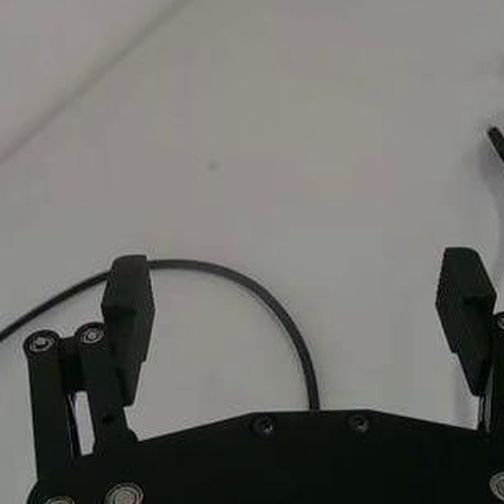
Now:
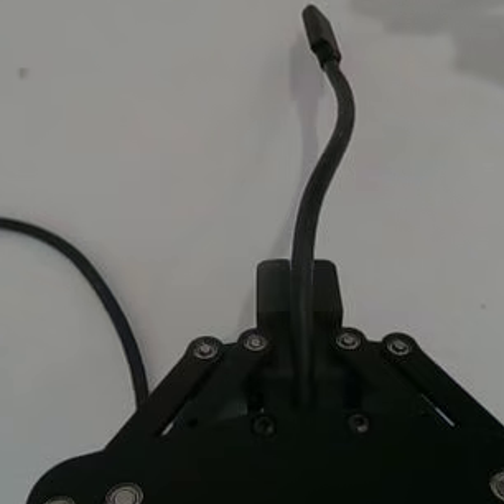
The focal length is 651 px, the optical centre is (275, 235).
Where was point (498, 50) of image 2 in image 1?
out of view
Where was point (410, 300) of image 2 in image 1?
out of view
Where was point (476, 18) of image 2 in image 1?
out of view
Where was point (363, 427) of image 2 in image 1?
on the gripper
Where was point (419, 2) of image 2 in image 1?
out of view
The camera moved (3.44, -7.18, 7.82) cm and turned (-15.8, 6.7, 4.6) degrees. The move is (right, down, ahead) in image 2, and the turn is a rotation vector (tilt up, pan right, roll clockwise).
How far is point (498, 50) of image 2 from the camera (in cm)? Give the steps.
In image 1: out of view, so can't triangulate
Depth: about 25.4 cm
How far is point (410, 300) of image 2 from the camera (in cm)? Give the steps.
In image 1: out of view, so can't triangulate
Depth: about 21.4 cm
